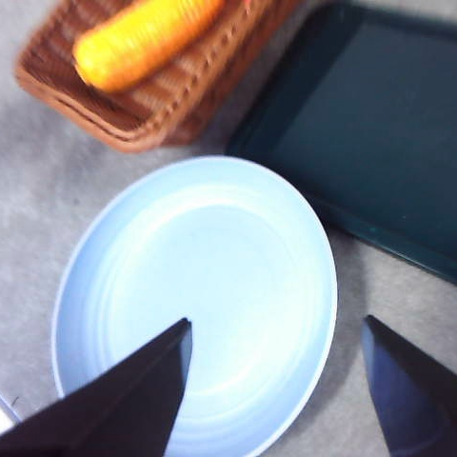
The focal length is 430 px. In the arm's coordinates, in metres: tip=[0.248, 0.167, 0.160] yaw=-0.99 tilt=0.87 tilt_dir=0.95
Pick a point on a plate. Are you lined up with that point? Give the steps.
Plate: at (209, 242)
Spot straight below the gripper: (373, 375)
Error right in the picture ≈ -0.107 m
Error up in the picture ≈ 0.093 m
Picture right, in the arm's axes = (cos(yaw), sin(yaw)) = (cos(-0.99), sin(-0.99)) = (0.549, -0.836)
Picture up, in the arm's axes = (-sin(yaw), cos(yaw)) = (0.836, 0.549)
Move = error right × picture right + error up × picture up = -0.107 × (0.549, -0.836) + 0.093 × (0.836, 0.549) = (0.019, 0.141) m
Goal = tip + move = (0.248, 0.167) + (0.019, 0.141) = (0.267, 0.308) m
Length of the move = √(0.019² + 0.141²) = 0.142 m
Lined up (within 0.02 m)? 0.142 ≥ 0.02, so no
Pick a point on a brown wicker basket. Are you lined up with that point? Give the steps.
Brown wicker basket: at (171, 105)
Spot straight below the gripper: (373, 375)
Error right in the picture ≈ -0.104 m
Error up in the picture ≈ 0.166 m
Picture right, in the arm's axes = (cos(yaw), sin(yaw)) = (cos(-0.99), sin(-0.99)) = (0.549, -0.836)
Picture up, in the arm's axes = (-sin(yaw), cos(yaw)) = (0.836, 0.549)
Move = error right × picture right + error up × picture up = -0.104 × (0.549, -0.836) + 0.166 × (0.836, 0.549) = (0.082, 0.178) m
Goal = tip + move = (0.248, 0.167) + (0.082, 0.178) = (0.330, 0.345) m
Length of the move = √(0.082² + 0.178²) = 0.196 m
Lined up (within 0.02 m)? 0.196 ≥ 0.02, so no
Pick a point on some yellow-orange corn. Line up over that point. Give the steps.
Yellow-orange corn: at (128, 47)
Spot straight below the gripper: (373, 375)
Error right in the picture ≈ -0.160 m
Error up in the picture ≈ 0.248 m
Picture right, in the arm's axes = (cos(yaw), sin(yaw)) = (cos(-0.99), sin(-0.99)) = (0.549, -0.836)
Picture up, in the arm's axes = (-sin(yaw), cos(yaw)) = (0.836, 0.549)
Move = error right × picture right + error up × picture up = -0.160 × (0.549, -0.836) + 0.248 × (0.836, 0.549) = (0.119, 0.270) m
Goal = tip + move = (0.248, 0.167) + (0.119, 0.270) = (0.367, 0.437) m
Length of the move = √(0.119² + 0.270²) = 0.295 m
Lined up before the move (within 0.02 m)? 0.295 ≥ 0.02, so no
